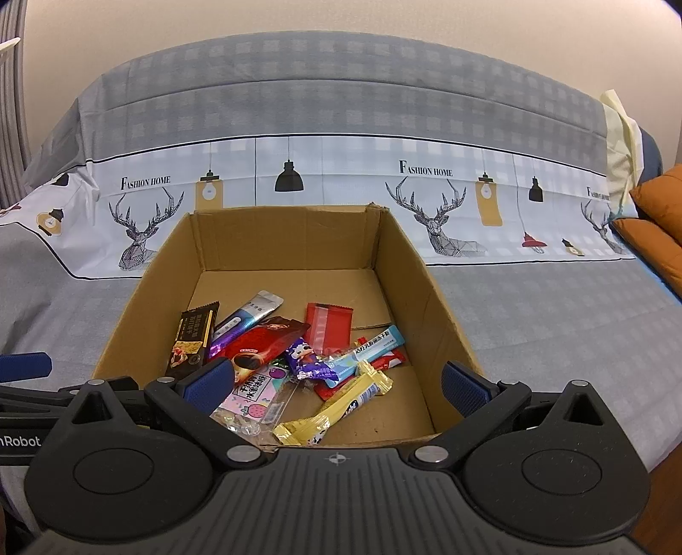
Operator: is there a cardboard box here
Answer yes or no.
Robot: yes
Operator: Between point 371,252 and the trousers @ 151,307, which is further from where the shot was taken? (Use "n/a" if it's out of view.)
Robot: n/a
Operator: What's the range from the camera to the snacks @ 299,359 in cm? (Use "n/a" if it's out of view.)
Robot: 28.9
